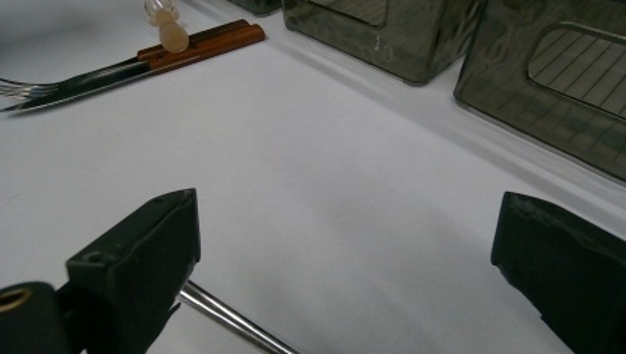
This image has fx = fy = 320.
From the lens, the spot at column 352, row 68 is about 24 cm away.
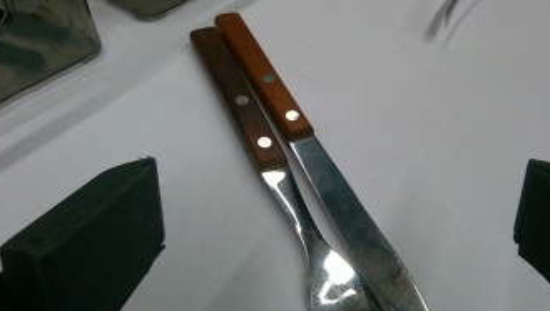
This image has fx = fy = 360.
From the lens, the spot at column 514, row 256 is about 14 cm away.
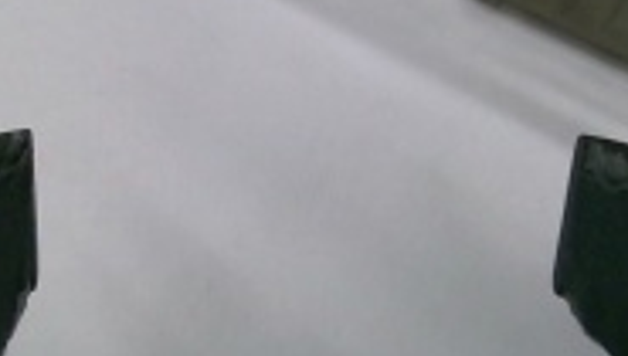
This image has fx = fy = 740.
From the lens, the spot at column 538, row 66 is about 20 cm away.
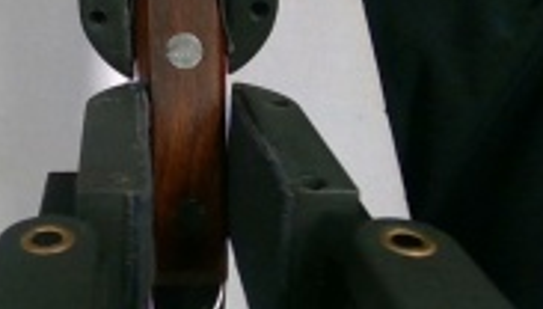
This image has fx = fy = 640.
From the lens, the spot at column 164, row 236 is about 9 cm away.
